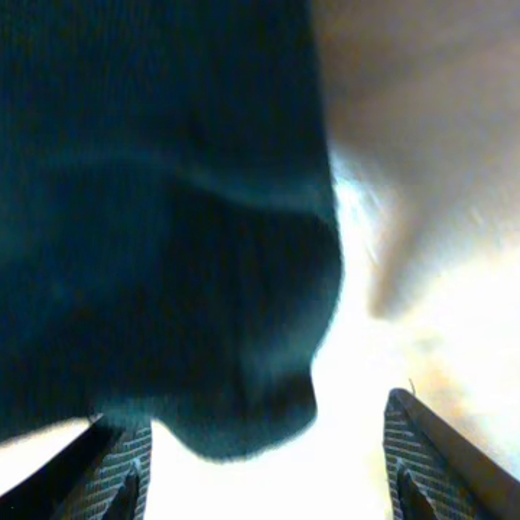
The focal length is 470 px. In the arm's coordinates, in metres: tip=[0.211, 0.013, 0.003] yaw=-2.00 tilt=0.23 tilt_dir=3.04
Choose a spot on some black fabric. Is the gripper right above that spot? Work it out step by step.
Black fabric: pixel (74, 266)
Spot straight below the gripper: (258, 359)
Error right in the image ≈ -0.033 m
Error up in the image ≈ 0.034 m
Image right, in the arm's axes = (cos(yaw), sin(yaw)) = (cos(-2.00), sin(-2.00)) = (-0.416, -0.909)
Image up, in the arm's axes = (-sin(yaw), cos(yaw)) = (0.909, -0.416)
Move = error right × image right + error up × image up = -0.033 × (-0.416, -0.909) + 0.034 × (0.909, -0.416) = (0.045, 0.016) m
Target = tip + move = (0.211, 0.013) + (0.045, 0.016) = (0.256, 0.029) m
Length of the move = √(0.045² + 0.016²) = 0.048 m
Lined up (within 0.02 m)? 0.048 ≥ 0.02, so no
